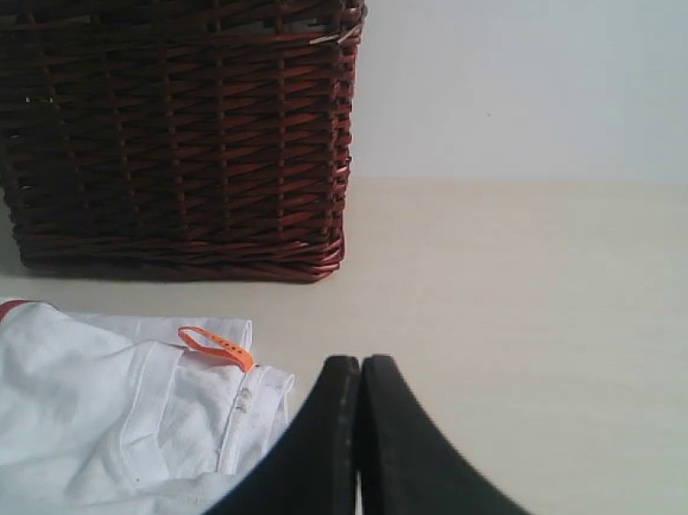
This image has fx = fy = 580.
Estimate how far from the lens the spot at <80, 280> is. Tell me briefly.
Answer: About 50.0cm from the camera.
Estimate how far from the lens the spot at <265, 70> is. Tell me briefly.
Answer: About 39.6cm from the camera.
Estimate how far from the lens the spot at <115, 424> is. Tell me briefly.
Answer: About 36.2cm from the camera.
